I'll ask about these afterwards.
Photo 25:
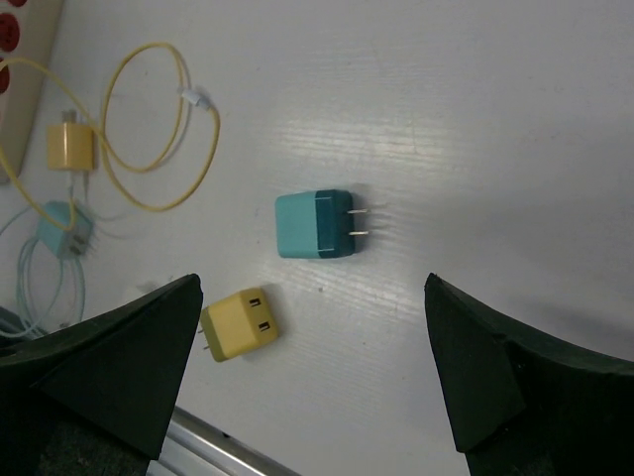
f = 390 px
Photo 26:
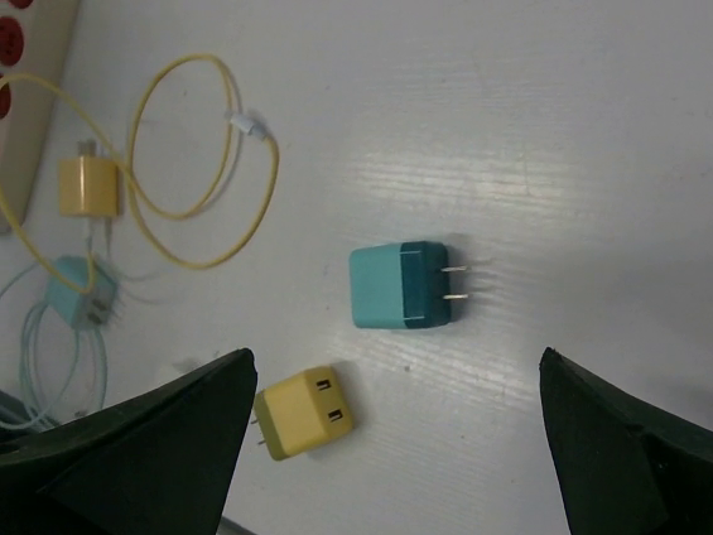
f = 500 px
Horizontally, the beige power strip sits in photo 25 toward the left.
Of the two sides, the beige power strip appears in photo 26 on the left.
